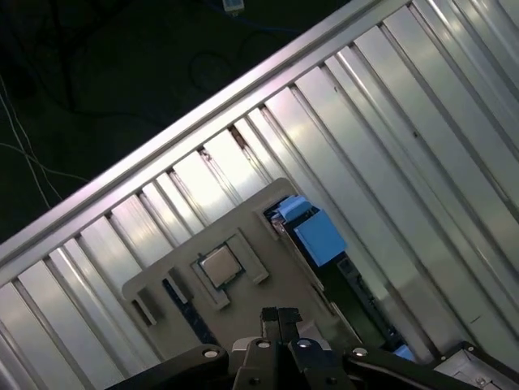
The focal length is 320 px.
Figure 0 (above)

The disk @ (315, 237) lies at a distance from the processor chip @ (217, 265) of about 0.163 m.
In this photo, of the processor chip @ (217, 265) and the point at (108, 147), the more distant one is the point at (108, 147).
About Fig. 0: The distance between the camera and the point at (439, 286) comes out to 0.344 m.
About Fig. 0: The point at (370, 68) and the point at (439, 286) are 0.248 m apart.
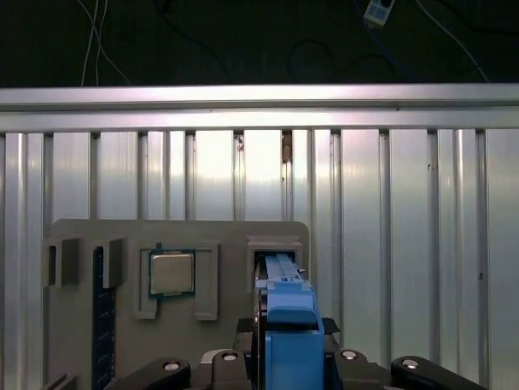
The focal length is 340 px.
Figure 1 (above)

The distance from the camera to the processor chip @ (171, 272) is 0.260 m.
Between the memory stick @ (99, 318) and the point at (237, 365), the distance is 0.188 m.
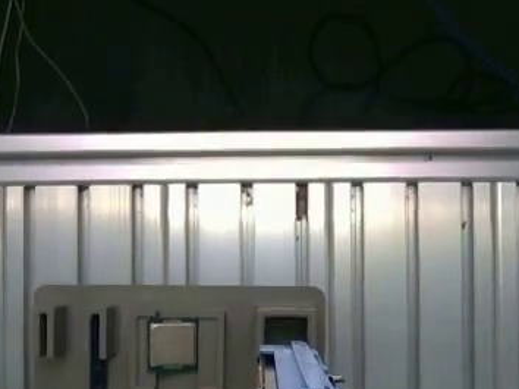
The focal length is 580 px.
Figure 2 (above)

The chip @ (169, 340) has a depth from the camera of 0.397 m.
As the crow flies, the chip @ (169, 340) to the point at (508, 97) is 1.124 m.
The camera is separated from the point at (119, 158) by 0.438 m.
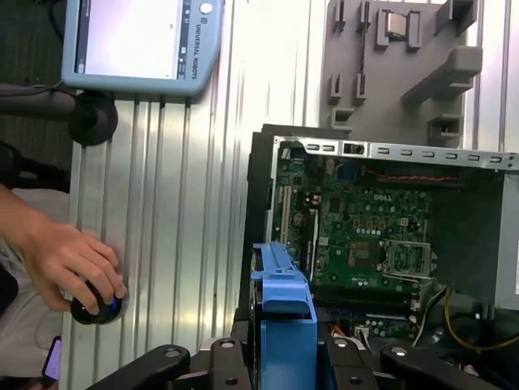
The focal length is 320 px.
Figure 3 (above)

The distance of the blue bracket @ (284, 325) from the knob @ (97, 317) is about 0.411 m.
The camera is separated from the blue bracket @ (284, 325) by 0.122 m.
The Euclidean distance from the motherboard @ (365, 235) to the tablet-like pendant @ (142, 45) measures 0.428 m.
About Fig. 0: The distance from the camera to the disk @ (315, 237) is 0.184 m.
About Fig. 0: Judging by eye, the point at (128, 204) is 0.342 m from the camera.
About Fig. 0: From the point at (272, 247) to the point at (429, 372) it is 0.237 m.
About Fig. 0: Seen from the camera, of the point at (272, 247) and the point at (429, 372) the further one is the point at (272, 247).
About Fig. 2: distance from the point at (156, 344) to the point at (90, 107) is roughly 1.010 m
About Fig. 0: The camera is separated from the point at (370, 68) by 0.353 m.
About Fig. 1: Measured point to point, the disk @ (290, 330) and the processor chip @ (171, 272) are 0.161 m apart.
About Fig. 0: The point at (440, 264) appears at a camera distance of 0.345 m.
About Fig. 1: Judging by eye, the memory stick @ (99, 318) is 0.249 m from the camera.
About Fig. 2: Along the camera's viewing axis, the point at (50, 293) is 0.413 m out.
